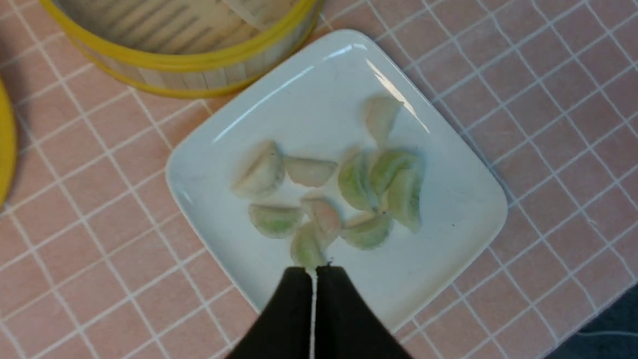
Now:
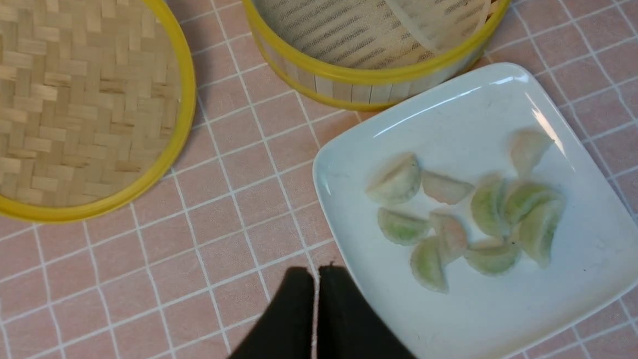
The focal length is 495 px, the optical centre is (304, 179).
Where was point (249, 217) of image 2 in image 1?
[108, 243]
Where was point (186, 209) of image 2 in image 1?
[32, 248]
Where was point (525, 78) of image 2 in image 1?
[365, 45]
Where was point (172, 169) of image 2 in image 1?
[6, 204]
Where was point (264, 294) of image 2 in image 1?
[143, 323]
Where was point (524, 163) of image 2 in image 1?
[380, 131]
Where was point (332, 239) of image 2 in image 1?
[204, 248]
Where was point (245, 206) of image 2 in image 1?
[101, 231]
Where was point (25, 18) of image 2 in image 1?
out of view
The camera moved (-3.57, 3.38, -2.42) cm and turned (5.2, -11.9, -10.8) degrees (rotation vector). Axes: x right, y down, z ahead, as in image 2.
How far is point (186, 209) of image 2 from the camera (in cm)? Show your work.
In image 1: (32, 248)
Lens distortion: small
With the camera's turn undone = (32, 248) rotated by (-5.2, 11.9, 10.8) degrees = (140, 247)
Parallax in x = 140 − 186 = -46 px
Pixels from centre = 140 − 304 = -164 px
Depth = (focal length × move right − pixels from centre × move ahead) ÷ parallax = (495 × (-3.57) − (-164) × (-2.42)) ÷ (-46) = (-1767.15 − 396.88) ÷ (-46) = -2164.03 ÷ (-46) = 47.0 cm
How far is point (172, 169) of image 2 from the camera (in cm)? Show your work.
In image 1: (6, 204)
Lens distortion: small
With the camera's turn undone = (6, 204) rotated by (-5.2, 11.9, 10.8) degrees = (127, 202)
Parallax in x = 127 − 172 = -45 px
Pixels from centre = 127 − 304 = -177 px
Depth = (focal length × move right − pixels from centre × move ahead) ÷ parallax = (495 × (-3.57) − (-177) × (-2.42)) ÷ (-45) = (-1767.15 − 428.34) ÷ (-45) = -2195.49 ÷ (-45) = 48.8 cm
